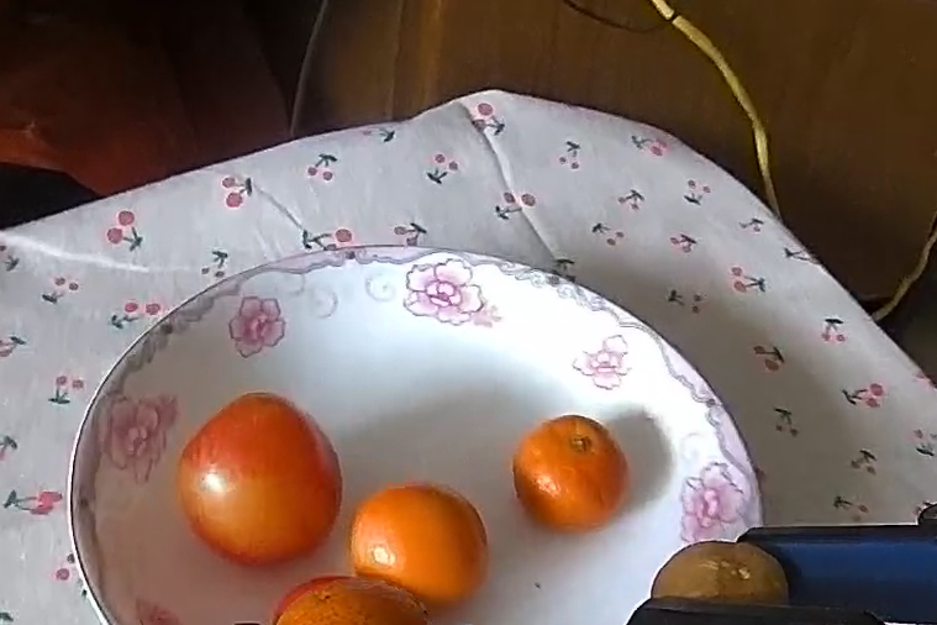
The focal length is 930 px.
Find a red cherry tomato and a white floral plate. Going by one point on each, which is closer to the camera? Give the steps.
Red cherry tomato: at (258, 468), depth ≈ 22.0 cm
White floral plate: at (424, 357), depth ≈ 29.3 cm
Depths: 22.0 < 29.3
Closer: red cherry tomato
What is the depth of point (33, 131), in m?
0.347
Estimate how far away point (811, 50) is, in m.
0.428
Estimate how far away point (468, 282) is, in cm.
29.4
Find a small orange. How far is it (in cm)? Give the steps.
Location: (416, 536)
Edges: (358, 510), (486, 570)
Apparent size = √((486 - 358)² + (570 - 510)²) = 141 px
Actual size ≈ 3.5 cm
Distance from the camera = focal length × actual size / apparent size = 930 × 3.5 / 141 = 23.1 cm
